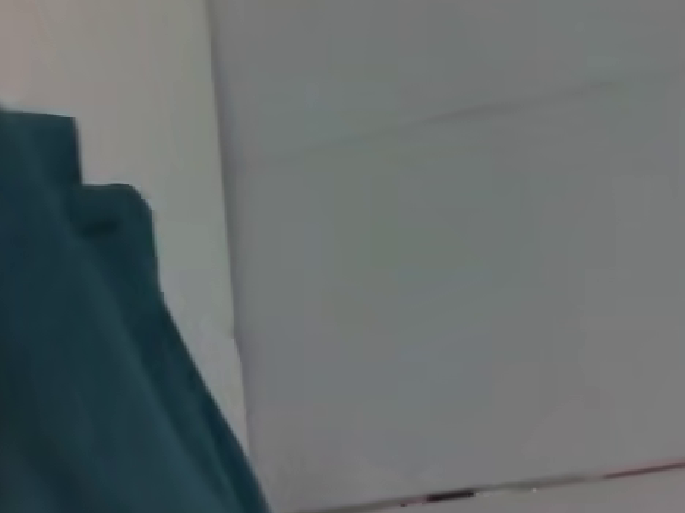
[INFO] the point at (x=679, y=446) depth value: 0.769 m
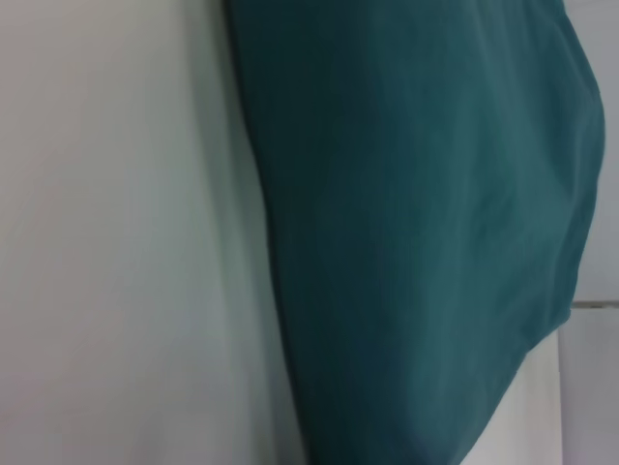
[INFO] the point at (x=151, y=229) depth value: 0.128 m
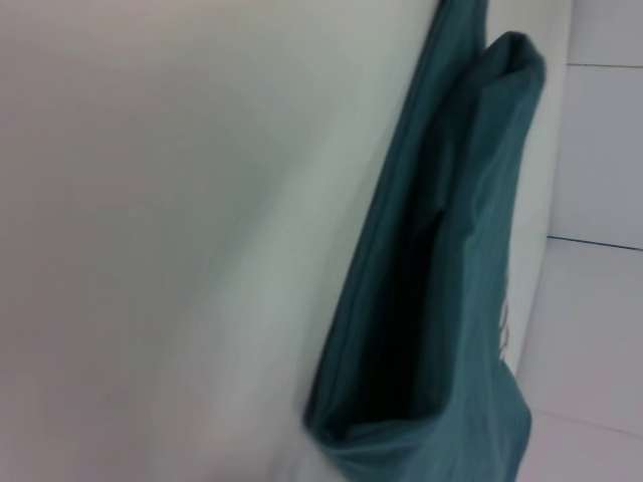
[INFO] the point at (x=530, y=201) depth value: 0.753 m
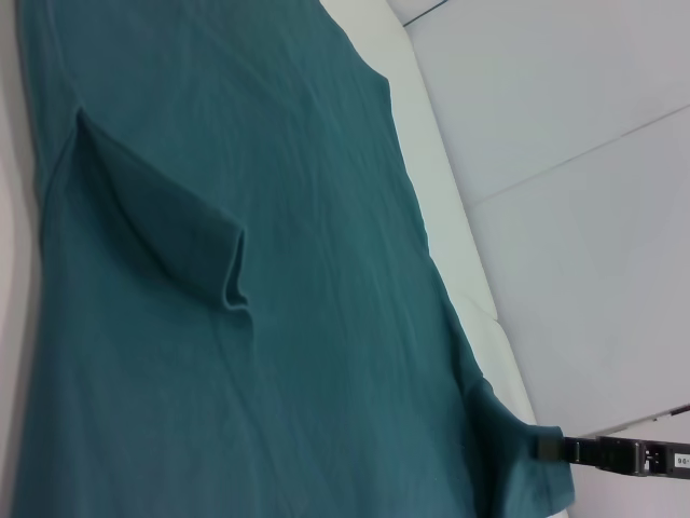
[INFO] the point at (x=645, y=284) depth value: 0.849 m
